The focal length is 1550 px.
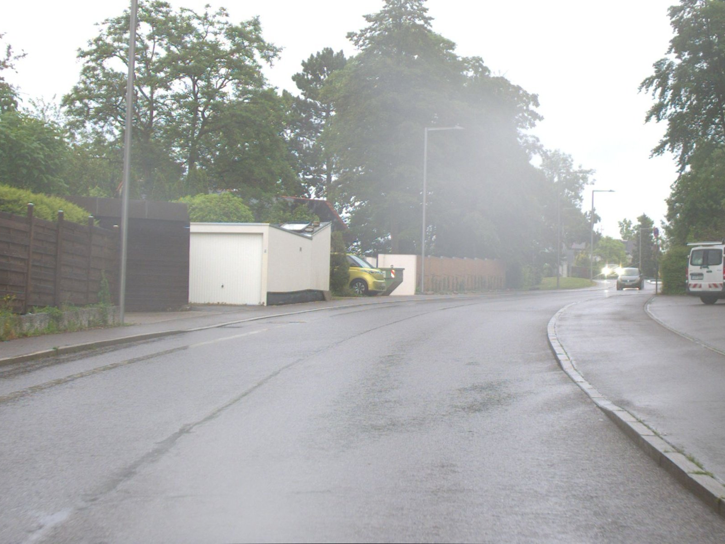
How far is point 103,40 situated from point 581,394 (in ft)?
207

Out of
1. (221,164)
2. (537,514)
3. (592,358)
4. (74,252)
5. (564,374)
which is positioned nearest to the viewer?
(537,514)

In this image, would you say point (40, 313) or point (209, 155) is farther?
point (209, 155)

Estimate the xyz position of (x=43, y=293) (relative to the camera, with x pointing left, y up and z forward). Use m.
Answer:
(5.63, -0.38, 27.33)

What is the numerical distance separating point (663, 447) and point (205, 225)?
38.3m

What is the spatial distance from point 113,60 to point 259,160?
355 inches

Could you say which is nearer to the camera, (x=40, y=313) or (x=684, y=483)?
(x=684, y=483)

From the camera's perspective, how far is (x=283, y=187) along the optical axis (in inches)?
3077

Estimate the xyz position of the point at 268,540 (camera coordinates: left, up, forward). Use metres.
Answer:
(0.52, -1.46, 8.51)

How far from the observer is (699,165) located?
6905 cm

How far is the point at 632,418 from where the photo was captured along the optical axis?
1411cm

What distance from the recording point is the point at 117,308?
31.5 metres

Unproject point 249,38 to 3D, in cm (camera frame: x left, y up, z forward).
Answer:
(560, 1149, 7693)

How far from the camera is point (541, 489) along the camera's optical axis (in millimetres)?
10389

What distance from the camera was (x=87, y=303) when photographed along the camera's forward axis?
98.6ft

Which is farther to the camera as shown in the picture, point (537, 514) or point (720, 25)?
point (720, 25)

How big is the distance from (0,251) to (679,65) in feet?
160

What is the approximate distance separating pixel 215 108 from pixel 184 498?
68614 mm

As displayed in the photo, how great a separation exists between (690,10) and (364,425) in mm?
58968

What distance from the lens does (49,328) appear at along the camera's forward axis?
2724cm

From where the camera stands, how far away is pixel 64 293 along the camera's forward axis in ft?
95.1

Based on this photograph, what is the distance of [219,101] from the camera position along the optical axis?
7356 centimetres

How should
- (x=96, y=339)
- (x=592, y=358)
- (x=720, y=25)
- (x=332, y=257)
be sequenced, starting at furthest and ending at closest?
1. (x=720, y=25)
2. (x=332, y=257)
3. (x=96, y=339)
4. (x=592, y=358)
